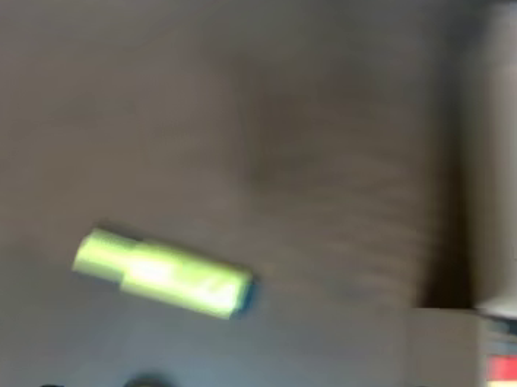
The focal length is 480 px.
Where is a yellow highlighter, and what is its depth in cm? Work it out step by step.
Location: (162, 273)
Edges: (78, 249), (250, 297)
Size in the image = √((250 − 78)² + (297 − 249)²) = 179 px
Real size ≈ 12.1 cm
Distance = focal length × real size / size in the image = 480 × 12.1 / 179 = 32.4 cm
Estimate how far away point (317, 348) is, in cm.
31.3
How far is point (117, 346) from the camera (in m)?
0.317
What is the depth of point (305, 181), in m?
0.323
